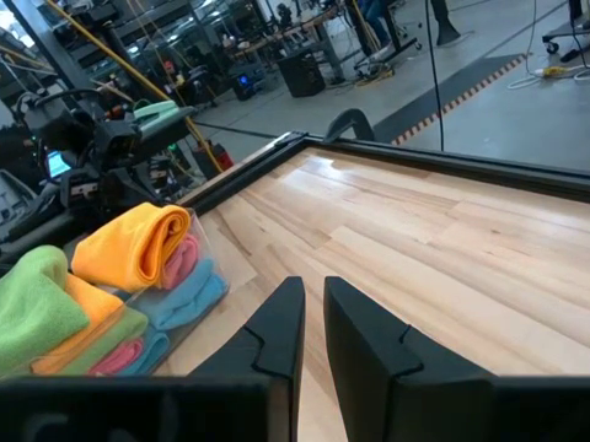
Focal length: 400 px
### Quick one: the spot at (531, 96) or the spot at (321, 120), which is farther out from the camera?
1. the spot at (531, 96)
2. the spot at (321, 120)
2. the spot at (321, 120)

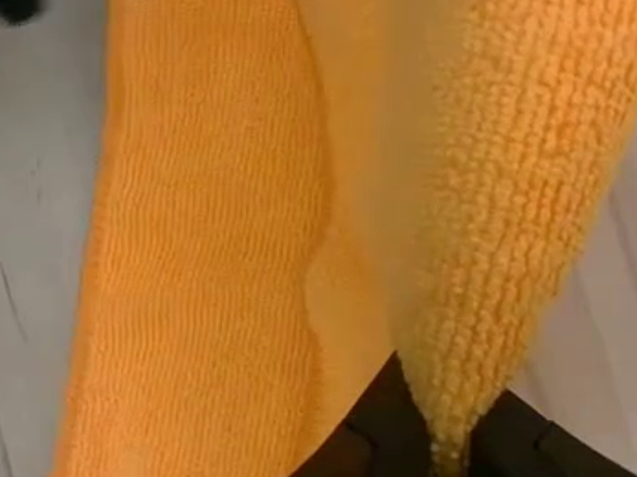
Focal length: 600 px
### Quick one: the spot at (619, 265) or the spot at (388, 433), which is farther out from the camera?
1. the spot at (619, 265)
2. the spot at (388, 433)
1. the spot at (619, 265)

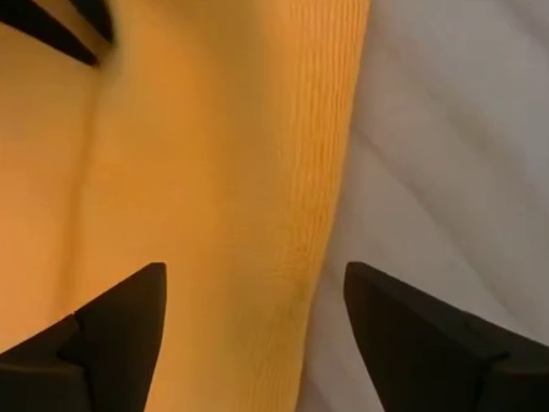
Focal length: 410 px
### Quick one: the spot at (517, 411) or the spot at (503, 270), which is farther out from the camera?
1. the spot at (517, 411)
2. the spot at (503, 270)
2. the spot at (503, 270)

